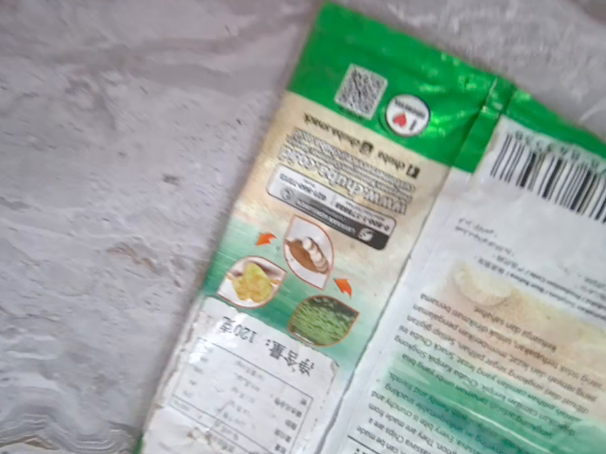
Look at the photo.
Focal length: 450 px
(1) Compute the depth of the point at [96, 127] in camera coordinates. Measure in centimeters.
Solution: 23.5 cm
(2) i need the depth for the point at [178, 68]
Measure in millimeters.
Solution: 229 mm
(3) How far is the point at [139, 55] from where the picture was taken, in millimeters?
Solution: 232 mm
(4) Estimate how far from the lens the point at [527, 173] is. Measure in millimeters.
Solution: 209 mm
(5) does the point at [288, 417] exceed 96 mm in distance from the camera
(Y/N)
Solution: Y
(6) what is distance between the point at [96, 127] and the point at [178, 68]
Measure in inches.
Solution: 2.2 in
